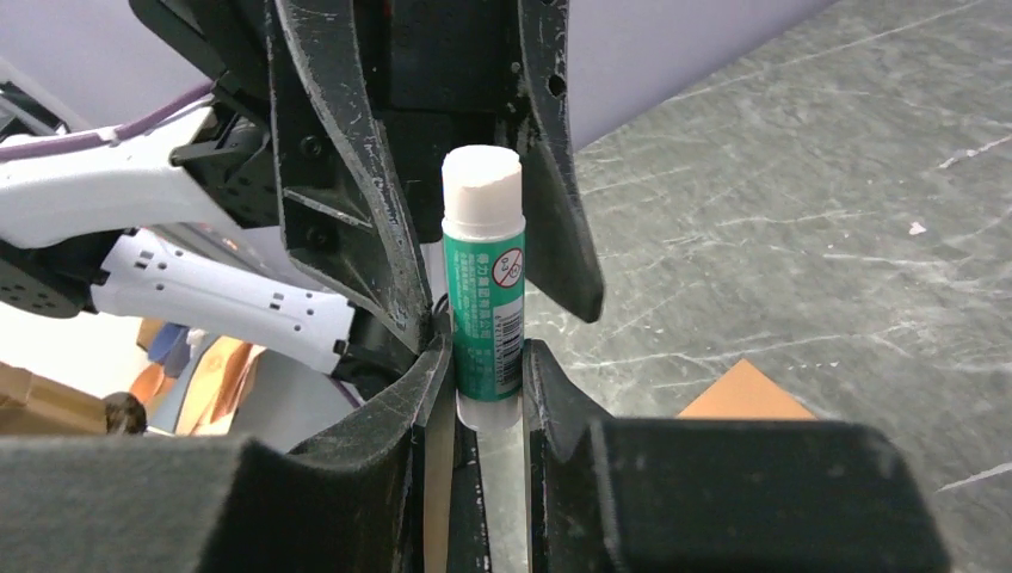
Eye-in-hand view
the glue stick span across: 0.7 inches.
